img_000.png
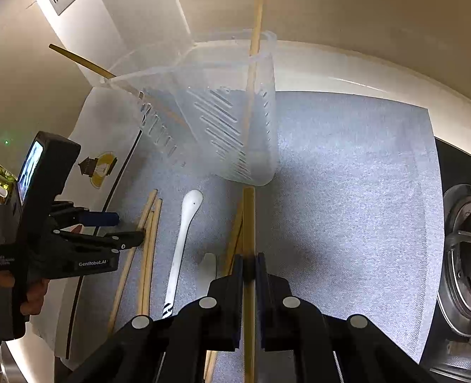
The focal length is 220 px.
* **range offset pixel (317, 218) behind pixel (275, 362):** 5.4 cm.
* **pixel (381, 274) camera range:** 14.5 cm.
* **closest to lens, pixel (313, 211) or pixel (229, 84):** Pixel (229, 84).
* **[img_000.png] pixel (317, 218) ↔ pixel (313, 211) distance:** 0.8 cm.
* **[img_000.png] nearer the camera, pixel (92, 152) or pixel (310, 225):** Pixel (310, 225).
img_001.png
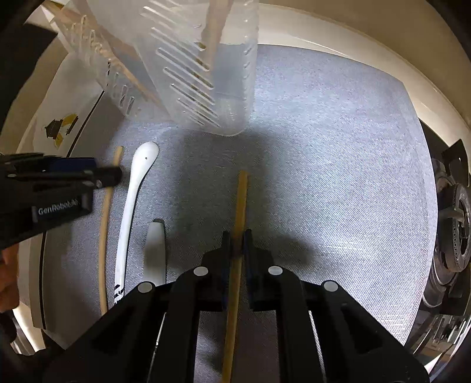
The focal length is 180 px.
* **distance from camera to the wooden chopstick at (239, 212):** 12.3 cm.
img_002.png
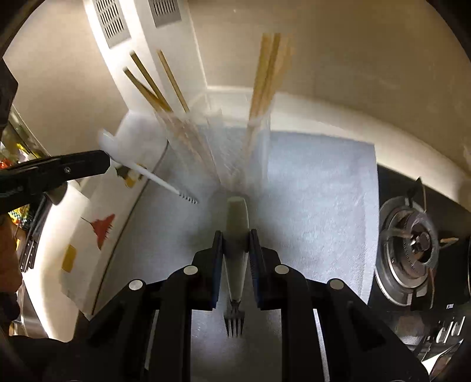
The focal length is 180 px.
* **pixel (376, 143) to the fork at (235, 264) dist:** 40.7 cm.
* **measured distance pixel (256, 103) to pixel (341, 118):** 29.2 cm.
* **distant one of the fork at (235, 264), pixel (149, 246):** Pixel (149, 246).
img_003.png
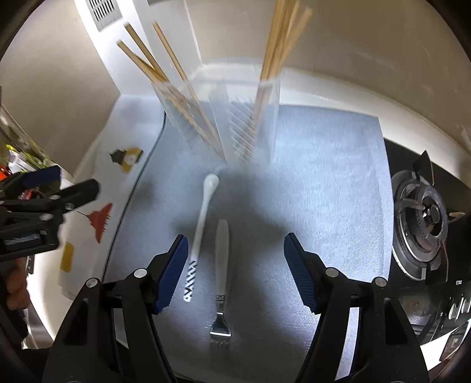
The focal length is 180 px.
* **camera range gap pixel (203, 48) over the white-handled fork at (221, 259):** 9.4 cm.
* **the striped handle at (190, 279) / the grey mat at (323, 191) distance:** 20.8 cm.
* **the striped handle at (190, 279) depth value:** 20.5 cm.
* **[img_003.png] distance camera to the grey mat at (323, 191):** 22.4 cm.
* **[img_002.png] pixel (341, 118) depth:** 32.1 cm.
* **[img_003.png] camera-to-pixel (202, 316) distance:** 18.0 cm.
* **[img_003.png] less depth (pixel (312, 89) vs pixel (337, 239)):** Pixel (337, 239).
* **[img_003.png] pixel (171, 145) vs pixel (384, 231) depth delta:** 15.2 cm.
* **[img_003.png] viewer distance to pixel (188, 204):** 25.3 cm.
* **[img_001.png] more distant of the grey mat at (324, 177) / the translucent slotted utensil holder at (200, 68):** The grey mat.
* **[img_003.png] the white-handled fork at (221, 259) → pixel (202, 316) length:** 7.8 cm.
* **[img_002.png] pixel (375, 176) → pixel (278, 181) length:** 17.1 cm.
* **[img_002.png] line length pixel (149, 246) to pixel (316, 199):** 26.9 cm.
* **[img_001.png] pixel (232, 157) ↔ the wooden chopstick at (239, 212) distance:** 4.3 cm.
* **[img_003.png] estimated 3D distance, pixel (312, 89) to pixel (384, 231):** 31.3 cm.
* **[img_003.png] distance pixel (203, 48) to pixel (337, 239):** 44.4 cm.
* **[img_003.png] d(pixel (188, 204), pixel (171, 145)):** 13.1 cm.
